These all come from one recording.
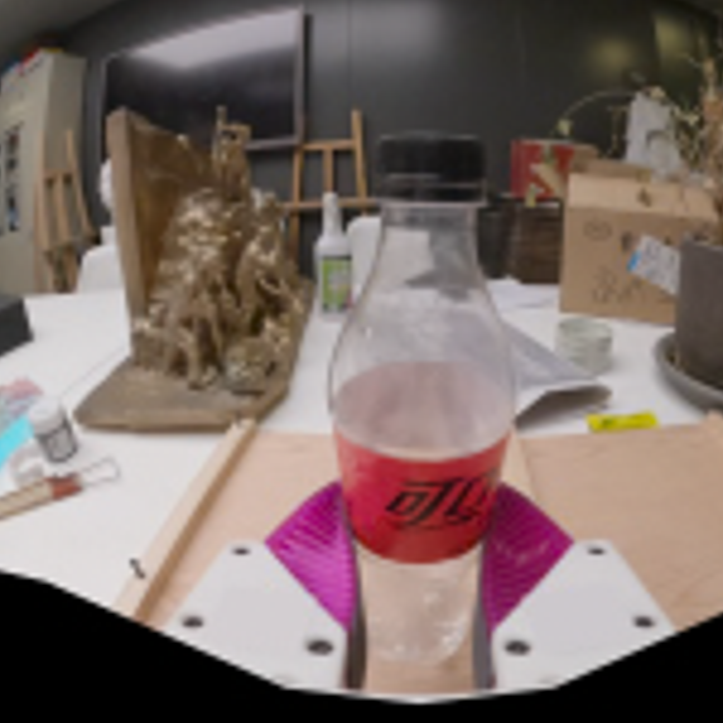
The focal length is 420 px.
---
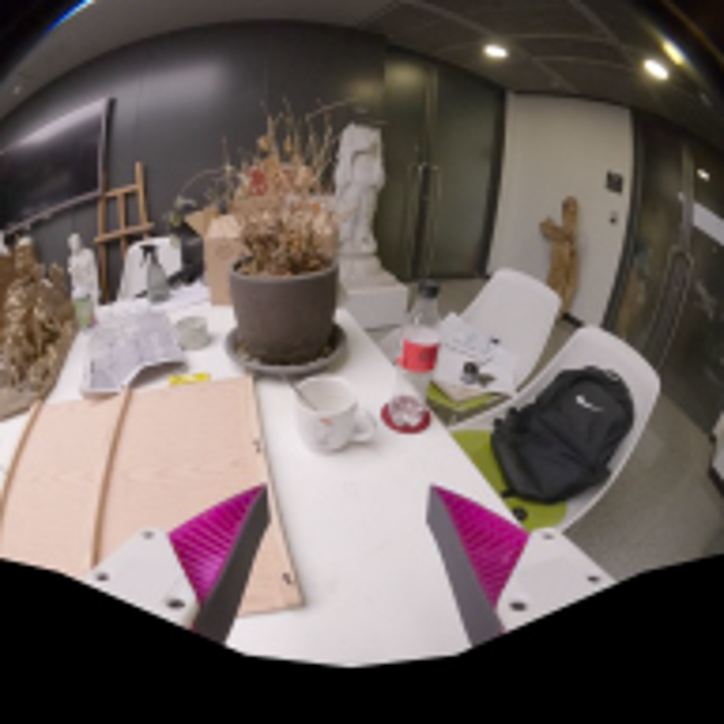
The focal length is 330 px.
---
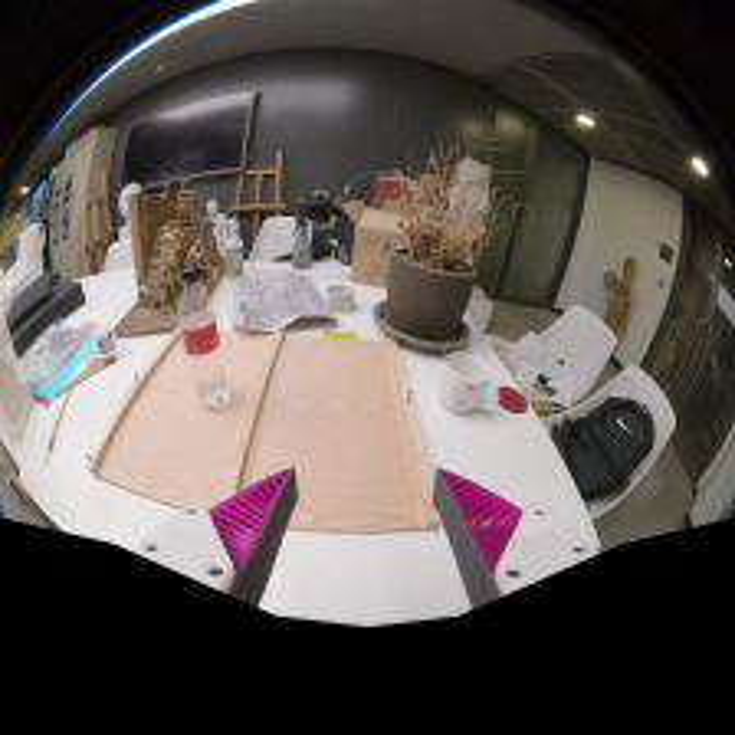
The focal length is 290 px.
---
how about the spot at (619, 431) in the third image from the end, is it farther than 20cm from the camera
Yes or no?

yes

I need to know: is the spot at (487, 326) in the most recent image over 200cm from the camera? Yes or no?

yes

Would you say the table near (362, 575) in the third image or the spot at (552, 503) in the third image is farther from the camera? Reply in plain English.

I'd go with the spot at (552, 503) in the third image.

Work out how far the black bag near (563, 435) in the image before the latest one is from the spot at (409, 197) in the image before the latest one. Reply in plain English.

292.1cm or so.

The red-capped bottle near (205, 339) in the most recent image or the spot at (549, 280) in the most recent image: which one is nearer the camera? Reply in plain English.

Should be the red-capped bottle near (205, 339) in the most recent image.

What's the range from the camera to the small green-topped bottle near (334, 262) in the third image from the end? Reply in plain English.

I'd say 72.6cm.

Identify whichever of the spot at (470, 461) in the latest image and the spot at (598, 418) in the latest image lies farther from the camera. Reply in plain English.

The spot at (598, 418) in the latest image is farther.

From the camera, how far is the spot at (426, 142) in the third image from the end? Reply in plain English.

It's about 8.2cm away.

